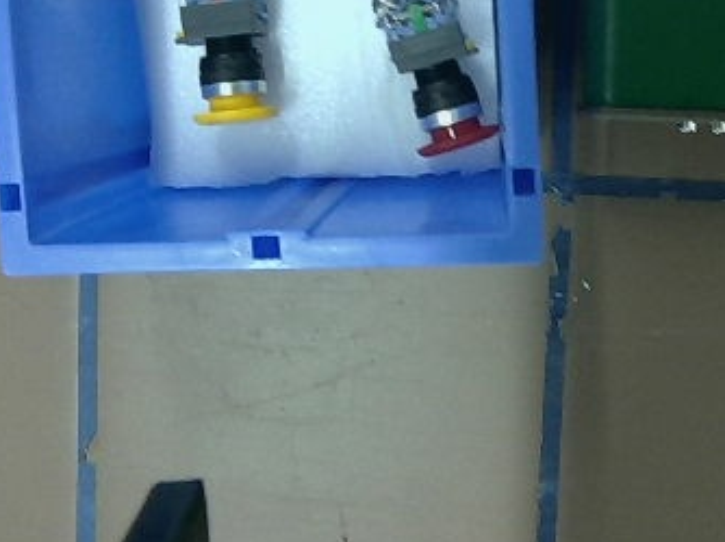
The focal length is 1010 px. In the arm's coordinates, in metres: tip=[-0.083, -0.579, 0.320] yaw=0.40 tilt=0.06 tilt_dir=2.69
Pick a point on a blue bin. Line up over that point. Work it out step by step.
Blue bin: pixel (79, 202)
Spot straight below the gripper: (492, 258)
Gap right in the image ≈ -0.168 m
Gap up in the image ≈ 0.020 m
Image right, in the arm's axes = (cos(yaw), sin(yaw)) = (cos(0.40), sin(0.40)) = (0.921, 0.389)
Image up, in the arm's axes = (-sin(yaw), cos(yaw)) = (-0.389, 0.921)
Move = gap right * image right + gap up * image up = -0.168 * (0.921, 0.389) + 0.020 * (-0.389, 0.921) = (-0.163, -0.047) m
Target = tip + move = (-0.083, -0.579) + (-0.163, -0.047) = (-0.246, -0.626) m
Distance to move = sqrt((-0.163)^2 + (-0.047)^2) = 0.170 m
Lined up to begin with (within 0.02 m)? 0.170 >= 0.02, so no
